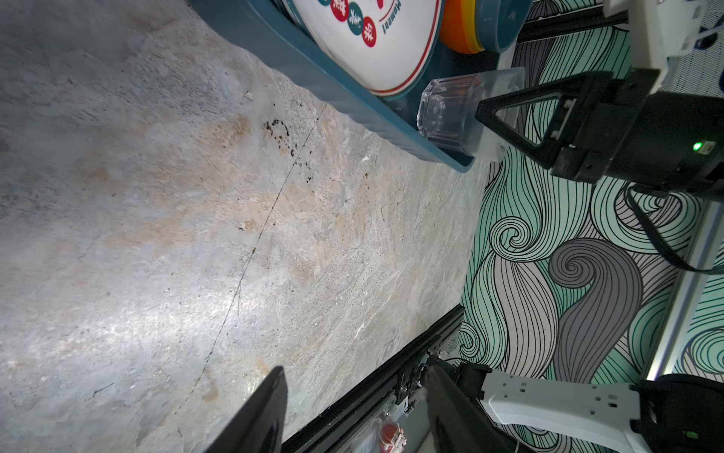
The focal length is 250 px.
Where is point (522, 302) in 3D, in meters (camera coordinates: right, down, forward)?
(0.458, 0.179, 0.703)

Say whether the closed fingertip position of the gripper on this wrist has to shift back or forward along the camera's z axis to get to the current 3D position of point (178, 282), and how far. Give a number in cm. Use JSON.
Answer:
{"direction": "forward", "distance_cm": 6.4}

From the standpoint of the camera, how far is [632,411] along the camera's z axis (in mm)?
292

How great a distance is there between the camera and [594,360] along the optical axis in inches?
24.28

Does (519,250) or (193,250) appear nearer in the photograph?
(193,250)

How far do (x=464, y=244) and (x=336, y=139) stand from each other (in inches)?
20.04

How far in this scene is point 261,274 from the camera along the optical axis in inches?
8.02

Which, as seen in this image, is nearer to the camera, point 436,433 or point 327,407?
point 436,433

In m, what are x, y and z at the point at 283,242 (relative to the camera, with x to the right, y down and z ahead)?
(-0.061, 0.007, 0.213)

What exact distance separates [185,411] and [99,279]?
10.7 cm

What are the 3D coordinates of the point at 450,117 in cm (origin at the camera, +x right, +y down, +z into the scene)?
(9.4, -10.9, 25.7)

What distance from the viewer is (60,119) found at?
0.110 meters

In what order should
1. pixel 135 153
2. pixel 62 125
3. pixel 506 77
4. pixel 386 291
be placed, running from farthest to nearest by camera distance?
pixel 386 291, pixel 506 77, pixel 135 153, pixel 62 125

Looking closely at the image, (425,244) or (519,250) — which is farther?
(519,250)

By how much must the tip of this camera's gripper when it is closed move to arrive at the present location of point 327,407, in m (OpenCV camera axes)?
(-0.035, 0.152, 0.222)

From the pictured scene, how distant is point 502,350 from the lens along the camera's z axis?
2.413 feet

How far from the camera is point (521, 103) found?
21.4cm

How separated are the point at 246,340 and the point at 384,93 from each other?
215 mm

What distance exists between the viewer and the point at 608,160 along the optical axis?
0.539 feet

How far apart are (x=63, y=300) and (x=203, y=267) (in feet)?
0.201

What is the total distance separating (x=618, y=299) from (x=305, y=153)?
0.783m

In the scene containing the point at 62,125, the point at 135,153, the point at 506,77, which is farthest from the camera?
the point at 506,77

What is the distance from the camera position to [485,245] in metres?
0.754

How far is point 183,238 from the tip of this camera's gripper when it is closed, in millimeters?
131

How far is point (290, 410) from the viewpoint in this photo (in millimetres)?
264

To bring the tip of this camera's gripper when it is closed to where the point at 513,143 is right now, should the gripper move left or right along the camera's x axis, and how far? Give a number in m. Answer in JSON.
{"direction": "right", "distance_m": 0.137}

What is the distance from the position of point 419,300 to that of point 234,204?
0.391 m
